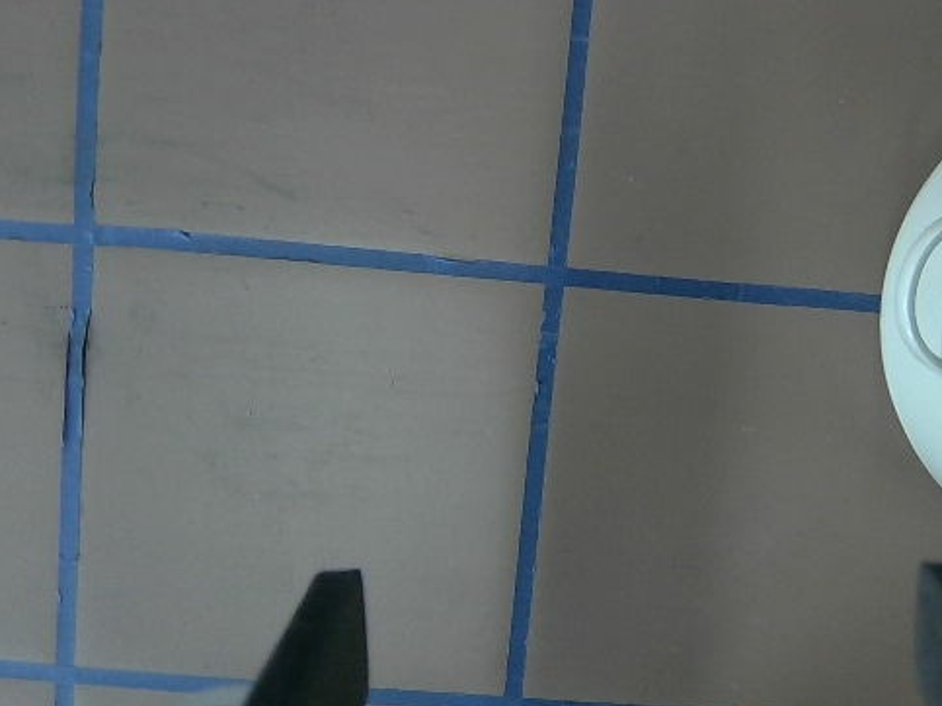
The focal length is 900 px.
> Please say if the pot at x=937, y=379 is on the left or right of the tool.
right
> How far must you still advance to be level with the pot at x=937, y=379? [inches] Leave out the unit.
8.7
